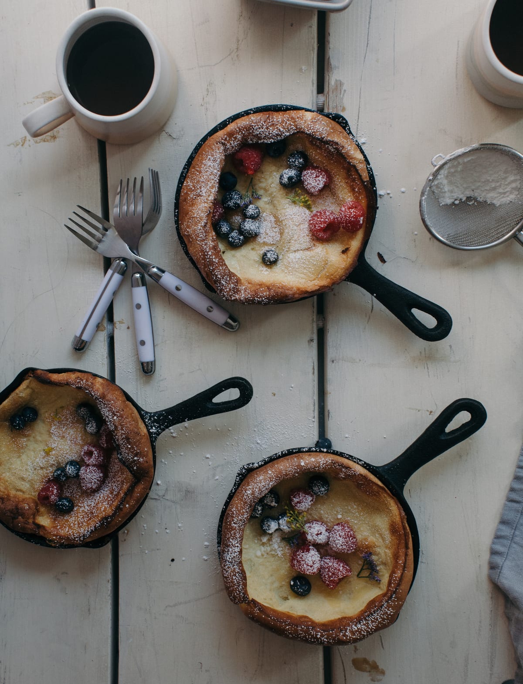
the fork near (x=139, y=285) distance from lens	22 inches
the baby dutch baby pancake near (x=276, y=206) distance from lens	22 inches
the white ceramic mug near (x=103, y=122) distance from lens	20 inches
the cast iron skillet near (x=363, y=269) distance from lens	21 inches
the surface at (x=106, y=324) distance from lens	23 inches
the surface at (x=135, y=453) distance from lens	21 inches
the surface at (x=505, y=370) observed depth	22 inches
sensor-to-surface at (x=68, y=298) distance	23 inches
